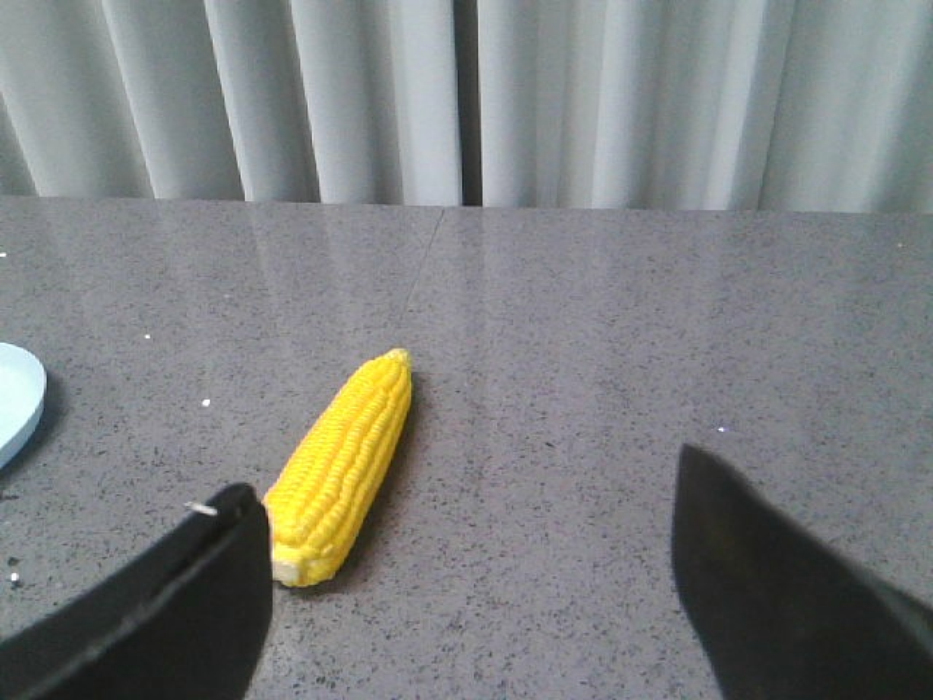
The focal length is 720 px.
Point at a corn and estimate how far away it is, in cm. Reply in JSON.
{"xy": [318, 502], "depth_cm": 34.3}
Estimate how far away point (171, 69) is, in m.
0.74
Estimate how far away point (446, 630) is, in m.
0.34
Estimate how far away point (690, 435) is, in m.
0.44
